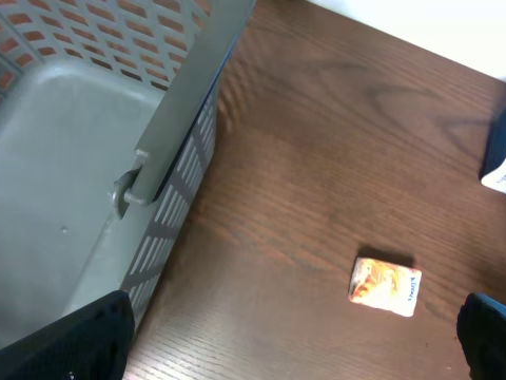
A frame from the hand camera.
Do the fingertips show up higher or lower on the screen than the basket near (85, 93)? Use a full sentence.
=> In the picture, the fingertips appear lower than the basket near (85, 93).
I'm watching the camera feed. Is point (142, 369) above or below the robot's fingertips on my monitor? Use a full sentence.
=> In the image, point (142, 369) is below the robot's fingertips.
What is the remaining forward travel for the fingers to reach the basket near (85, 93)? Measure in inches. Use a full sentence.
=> The fingertips would draw even with the basket near (85, 93) after a forward move of 13.6 inches.
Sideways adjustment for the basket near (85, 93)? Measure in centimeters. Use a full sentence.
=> The side offset from the fingertips to the basket near (85, 93) works out to 24.9 centimeters left.
